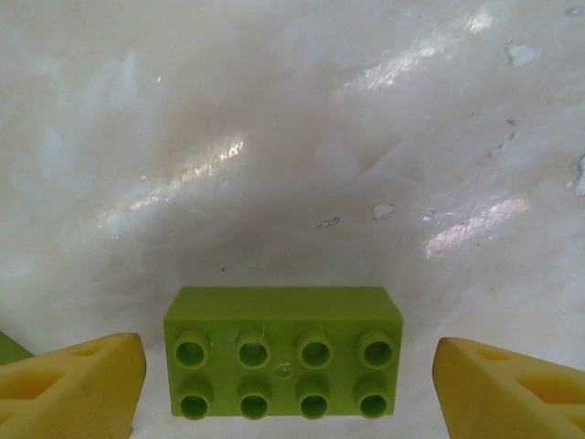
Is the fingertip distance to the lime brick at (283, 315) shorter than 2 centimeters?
yes
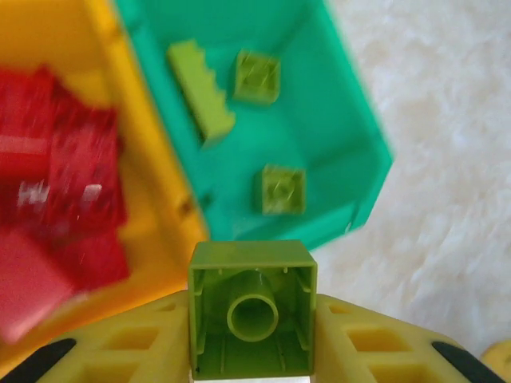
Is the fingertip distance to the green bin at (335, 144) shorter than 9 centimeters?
no
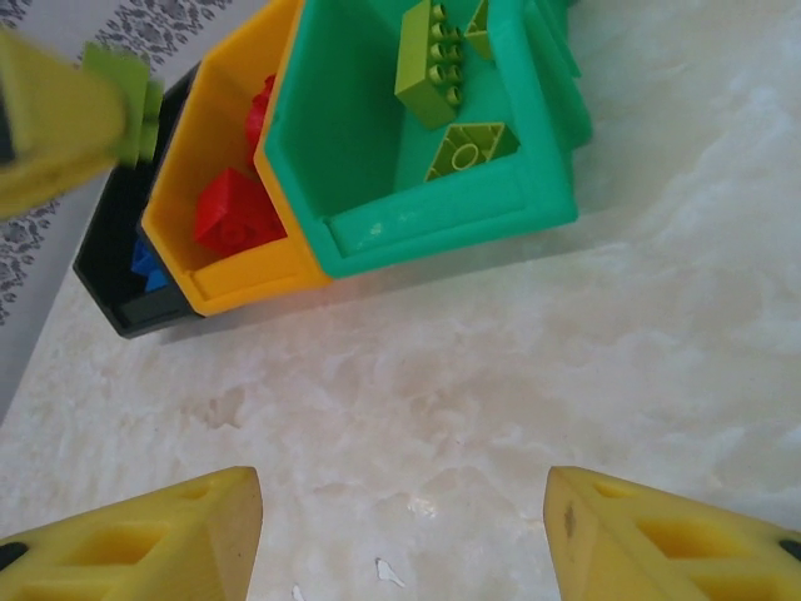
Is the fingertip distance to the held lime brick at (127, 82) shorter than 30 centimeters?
yes
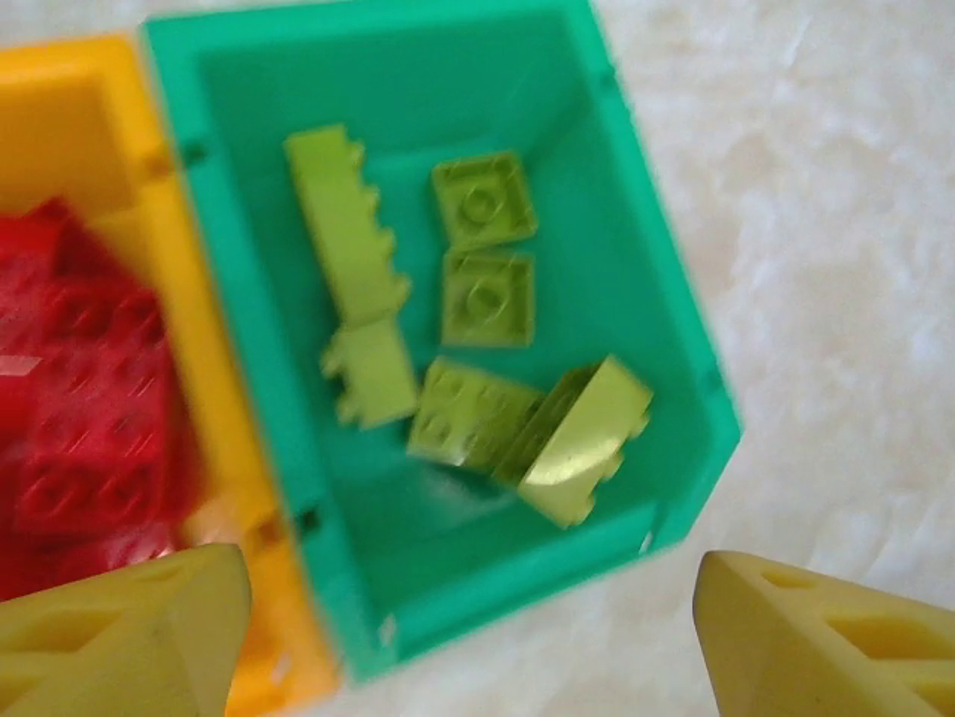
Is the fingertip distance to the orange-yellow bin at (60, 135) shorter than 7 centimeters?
no
